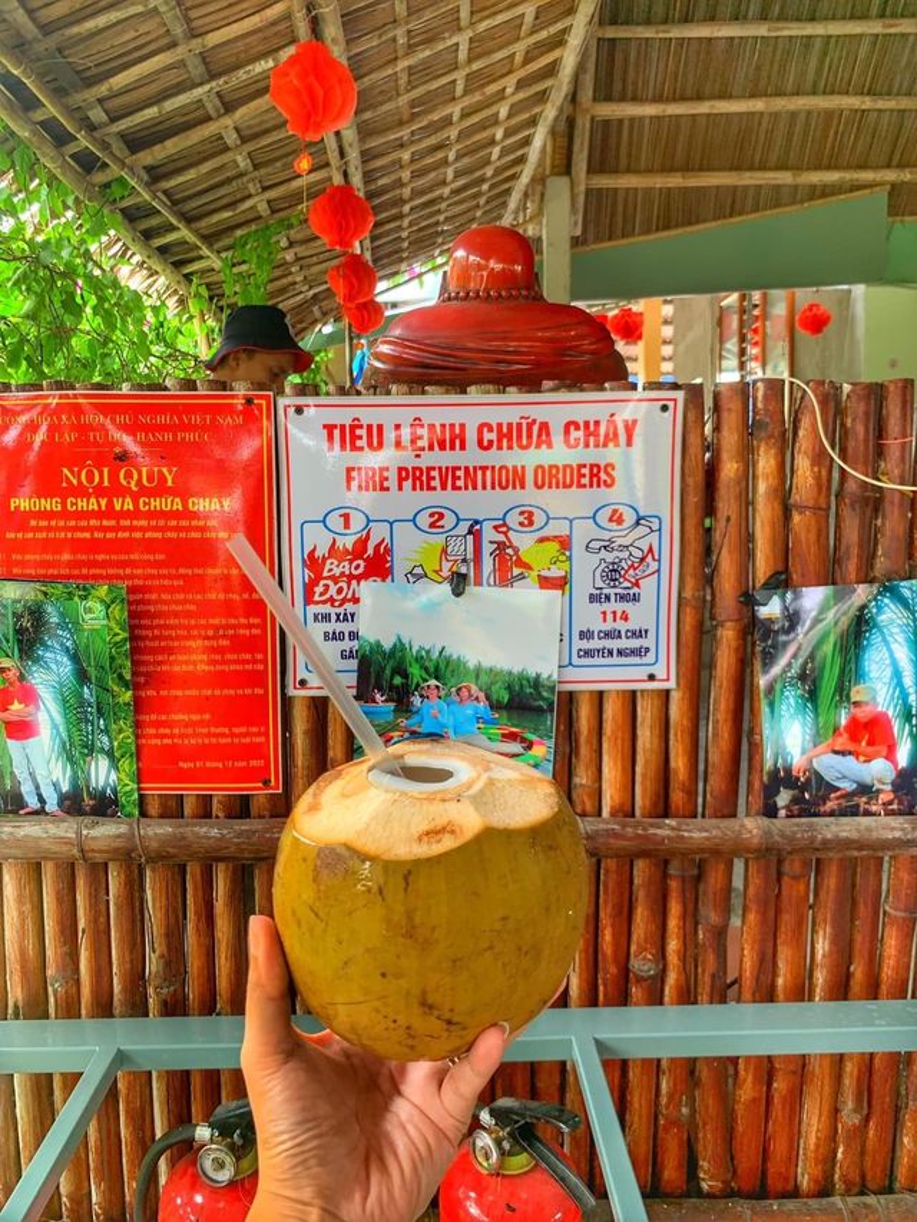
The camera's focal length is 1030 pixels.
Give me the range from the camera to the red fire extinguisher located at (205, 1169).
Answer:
133.7 cm.
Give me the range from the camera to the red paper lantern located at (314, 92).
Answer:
241.4 cm.
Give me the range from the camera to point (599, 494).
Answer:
148.3 cm.
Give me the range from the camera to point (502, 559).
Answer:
148.8 cm.
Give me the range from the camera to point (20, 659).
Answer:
150.4 cm.
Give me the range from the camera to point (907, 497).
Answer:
149.1 cm.
